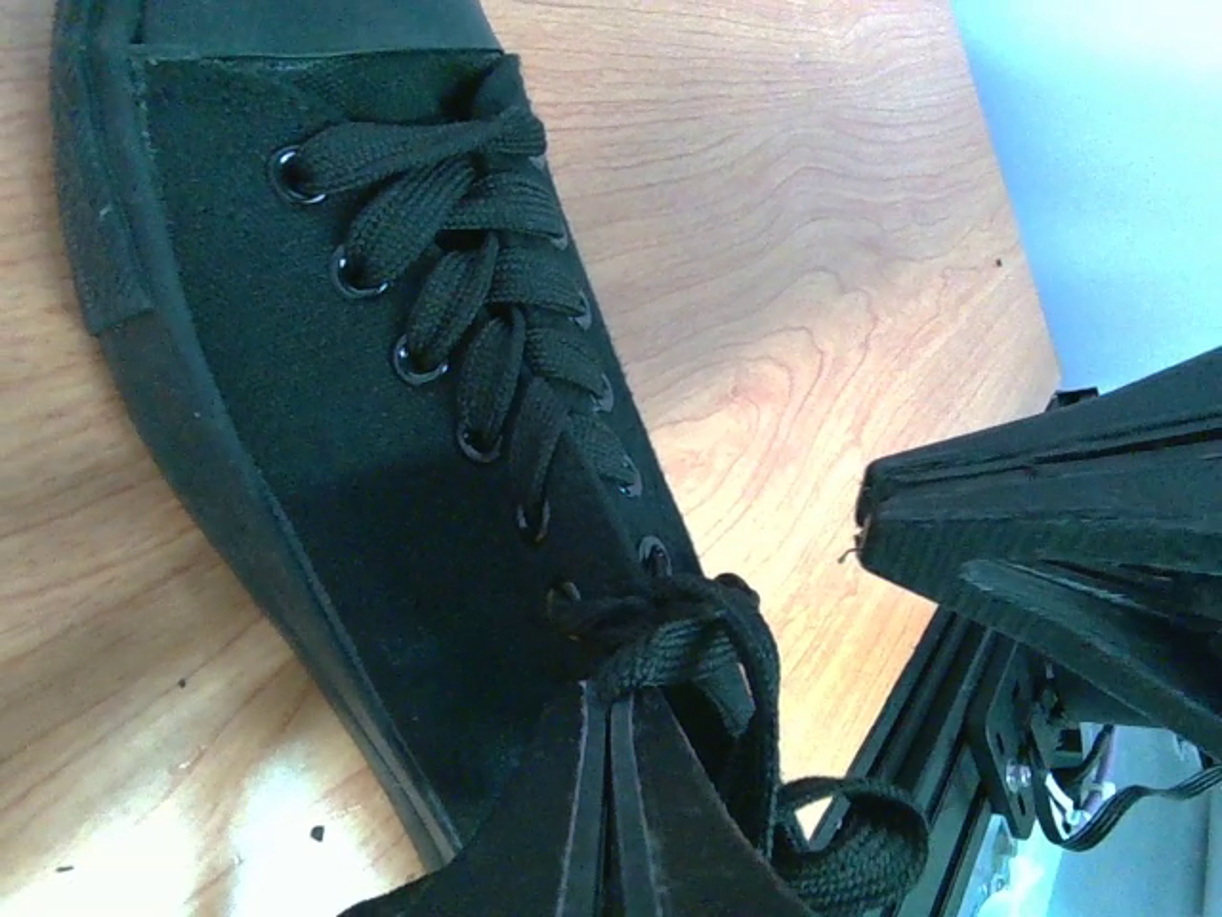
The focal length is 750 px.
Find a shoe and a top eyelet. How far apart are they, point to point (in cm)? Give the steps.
Shoe: pixel (340, 310), depth ≈ 11.8 cm
Top eyelet: pixel (281, 163), depth ≈ 11.4 cm
Gap in the image plane ≈ 2.3 cm
Depth gap = 11.8 − 11.4 = 0.4 cm
Straight-line distance = √(gap in the image plane² + depth gap²) = √(2.3² + 0.4²) = 2.3 cm
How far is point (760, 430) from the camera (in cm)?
26.3
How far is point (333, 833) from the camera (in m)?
0.140
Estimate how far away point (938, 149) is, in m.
0.445
